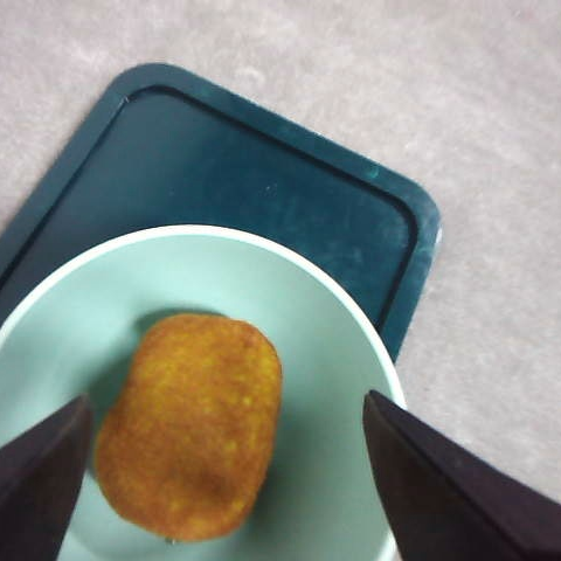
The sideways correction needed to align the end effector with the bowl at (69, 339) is 2.1 in to the left.
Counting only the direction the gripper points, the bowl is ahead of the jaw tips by 2.1 in.
